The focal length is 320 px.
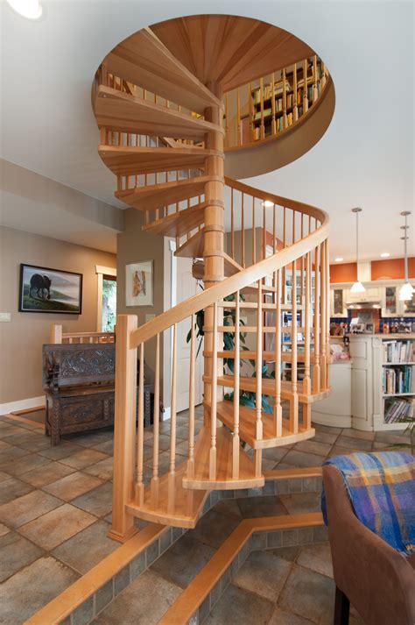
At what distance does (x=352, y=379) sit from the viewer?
12.4 ft

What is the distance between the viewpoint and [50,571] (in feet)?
4.77

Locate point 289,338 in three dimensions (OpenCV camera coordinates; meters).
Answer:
(1.15, 0.37, 4.52)

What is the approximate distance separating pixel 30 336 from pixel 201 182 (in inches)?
139

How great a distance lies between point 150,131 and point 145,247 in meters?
1.95

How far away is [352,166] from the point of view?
3043 mm

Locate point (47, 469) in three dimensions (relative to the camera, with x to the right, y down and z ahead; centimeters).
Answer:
(-123, 121, 248)

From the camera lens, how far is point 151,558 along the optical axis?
165 centimetres

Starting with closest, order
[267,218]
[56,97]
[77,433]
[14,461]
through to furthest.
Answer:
[56,97], [14,461], [77,433], [267,218]

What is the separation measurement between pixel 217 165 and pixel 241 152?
1207 millimetres

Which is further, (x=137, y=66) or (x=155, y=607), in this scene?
(x=137, y=66)

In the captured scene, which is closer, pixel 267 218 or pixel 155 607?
pixel 155 607

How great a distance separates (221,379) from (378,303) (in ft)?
19.1

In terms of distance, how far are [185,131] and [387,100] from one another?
138 centimetres

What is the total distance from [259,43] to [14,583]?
317 cm

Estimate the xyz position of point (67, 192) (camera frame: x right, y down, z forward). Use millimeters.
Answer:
(-1571, -1350, 3617)

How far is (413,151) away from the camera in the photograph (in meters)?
2.76

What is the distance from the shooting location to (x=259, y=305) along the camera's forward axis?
165 cm

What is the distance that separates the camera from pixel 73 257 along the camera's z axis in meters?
5.13

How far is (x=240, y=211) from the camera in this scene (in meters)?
4.20

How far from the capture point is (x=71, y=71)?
6.49 feet

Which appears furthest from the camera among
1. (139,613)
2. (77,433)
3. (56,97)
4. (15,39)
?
(77,433)

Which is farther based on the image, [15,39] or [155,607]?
[15,39]
